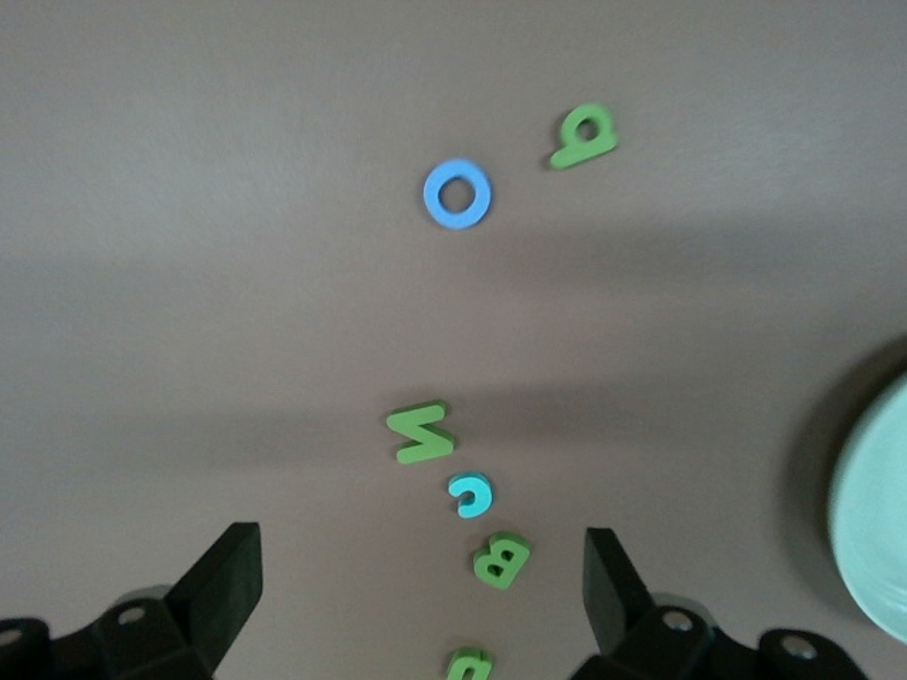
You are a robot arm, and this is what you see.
am I lined up on the green letter at (x=499, y=563) to within 5 cm
Reply YES or NO.
Answer:
NO
What's the depth of the green letter at (x=499, y=563) in this frame?
Answer:
32 cm or so.
